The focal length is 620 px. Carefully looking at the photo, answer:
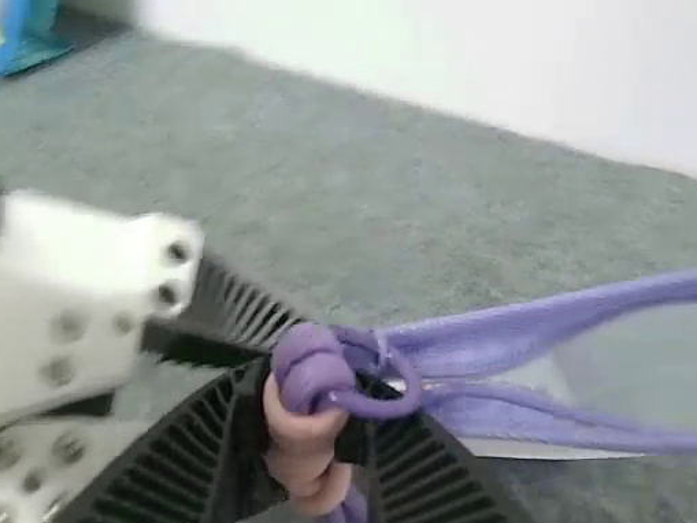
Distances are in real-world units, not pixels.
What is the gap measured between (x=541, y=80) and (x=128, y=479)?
0.489 m

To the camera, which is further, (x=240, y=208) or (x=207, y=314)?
(x=240, y=208)

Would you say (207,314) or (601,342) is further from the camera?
(601,342)

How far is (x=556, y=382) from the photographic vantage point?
1.150 feet

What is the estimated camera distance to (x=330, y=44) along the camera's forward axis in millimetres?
556

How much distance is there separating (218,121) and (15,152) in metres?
0.154

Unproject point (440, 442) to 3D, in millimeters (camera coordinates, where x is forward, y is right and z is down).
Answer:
(101, 15, 30)

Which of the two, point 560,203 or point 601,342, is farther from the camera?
point 560,203

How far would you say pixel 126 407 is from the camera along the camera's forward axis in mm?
320

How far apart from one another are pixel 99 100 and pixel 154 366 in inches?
11.35

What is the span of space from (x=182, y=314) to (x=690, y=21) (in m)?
0.446

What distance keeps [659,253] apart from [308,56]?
343mm

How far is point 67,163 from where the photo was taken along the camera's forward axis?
461 mm

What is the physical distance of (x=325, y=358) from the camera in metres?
0.113

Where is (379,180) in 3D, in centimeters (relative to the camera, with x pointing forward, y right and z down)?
(47.4, 2.4, -6.3)

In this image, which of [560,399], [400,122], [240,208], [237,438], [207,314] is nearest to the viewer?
[237,438]

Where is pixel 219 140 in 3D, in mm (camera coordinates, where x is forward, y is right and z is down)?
(496, -104, -98)

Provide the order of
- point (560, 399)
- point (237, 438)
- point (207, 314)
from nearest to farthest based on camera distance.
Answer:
point (237, 438), point (207, 314), point (560, 399)

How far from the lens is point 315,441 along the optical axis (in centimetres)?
11.4

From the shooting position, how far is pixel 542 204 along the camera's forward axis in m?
0.466

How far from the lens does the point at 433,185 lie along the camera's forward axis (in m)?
0.473

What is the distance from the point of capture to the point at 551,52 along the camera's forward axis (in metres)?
0.488

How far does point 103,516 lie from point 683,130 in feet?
1.704
